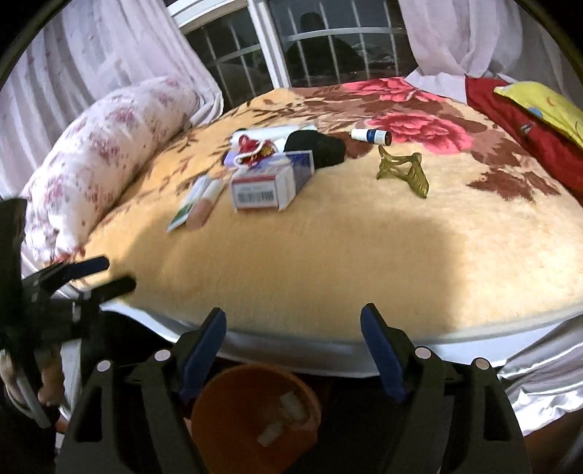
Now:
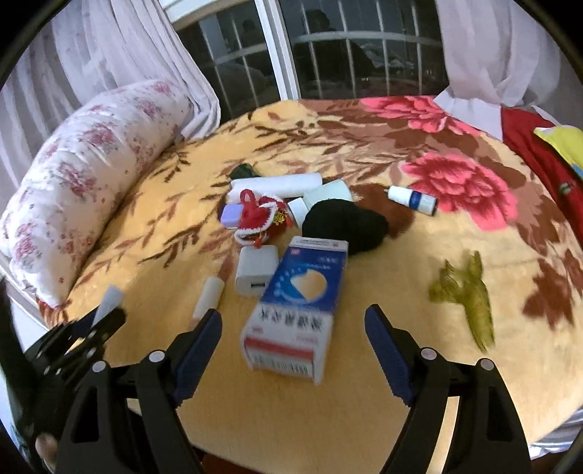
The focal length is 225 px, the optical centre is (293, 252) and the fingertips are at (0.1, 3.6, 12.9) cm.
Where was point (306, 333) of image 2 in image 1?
[272, 172]
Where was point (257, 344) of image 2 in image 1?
[239, 181]
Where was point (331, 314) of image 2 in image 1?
[291, 169]
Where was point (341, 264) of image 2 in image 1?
[304, 156]
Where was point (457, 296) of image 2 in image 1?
[399, 174]
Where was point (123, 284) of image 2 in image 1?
[142, 212]
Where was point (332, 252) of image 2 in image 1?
[300, 153]
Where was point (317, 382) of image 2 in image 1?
[281, 208]
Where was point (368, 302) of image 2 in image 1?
[327, 182]
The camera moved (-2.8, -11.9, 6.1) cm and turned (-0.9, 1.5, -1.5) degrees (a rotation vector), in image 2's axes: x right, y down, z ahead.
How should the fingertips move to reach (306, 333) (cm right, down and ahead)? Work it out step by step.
Same point in image 1: (272, 172)
Lens distortion: small
Corrected for the turn = (272, 172) rotated by (0.9, -1.5, 1.5) degrees = (268, 167)
Disparity in y = 167 − 333 = -166 px
Pixels from centre = 167 − 252 = -85 px
Depth = (focal length × move down − pixels from centre × move ahead) / disparity = (225 × (-11.9) − (-85) × 6.1) / (-166) = (-2677.5 − (-518.5)) / (-166) = -2159 / (-166) = 13.0 cm
Right of the camera ≈ 0.8 cm
Down from the camera ≈ 4.9 cm
Offset = (right, down, depth) − fingertips = (0.8, 4.9, 13.0) − (0.1, 3.6, 12.9) = (0.7, 1.3, 0.1) cm
Would closing now pinch that exact spot? maybe
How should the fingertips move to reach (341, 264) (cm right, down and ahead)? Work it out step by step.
Same point in image 1: (304, 156)
Lens distortion: too large to triangulate
Depth by eye ≈ 16.8 cm
Right of the camera = (x − centre x) × depth / focal length = (341 − 293) × 16.8 / 225 = 3.6 cm
Down from the camera = (y − centre y) × depth / focal length = (264 − 252) × 16.8 / 225 = 0.9 cm
Offset = (right, down, depth) − fingertips = (3.6, 0.9, 16.8) − (0.1, 3.6, 12.9) = (3.5, -2.7, 3.9) cm
Would closing now pinch that exact spot? no
